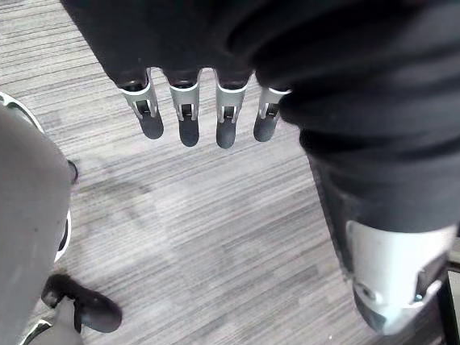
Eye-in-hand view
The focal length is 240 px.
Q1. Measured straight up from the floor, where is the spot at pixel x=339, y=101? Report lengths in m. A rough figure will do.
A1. 0.57

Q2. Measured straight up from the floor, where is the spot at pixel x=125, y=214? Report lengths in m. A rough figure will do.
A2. 0.00

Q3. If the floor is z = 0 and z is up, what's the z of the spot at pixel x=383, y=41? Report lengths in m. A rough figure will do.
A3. 0.58

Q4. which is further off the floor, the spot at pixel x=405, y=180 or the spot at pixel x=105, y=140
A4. spot at pixel x=405, y=180

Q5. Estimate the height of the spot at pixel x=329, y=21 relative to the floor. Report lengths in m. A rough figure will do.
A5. 0.58

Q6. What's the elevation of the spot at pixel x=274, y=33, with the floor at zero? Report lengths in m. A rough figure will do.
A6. 0.57

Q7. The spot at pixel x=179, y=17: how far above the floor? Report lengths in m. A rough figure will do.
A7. 0.55

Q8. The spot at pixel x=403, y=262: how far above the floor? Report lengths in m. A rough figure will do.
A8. 0.56

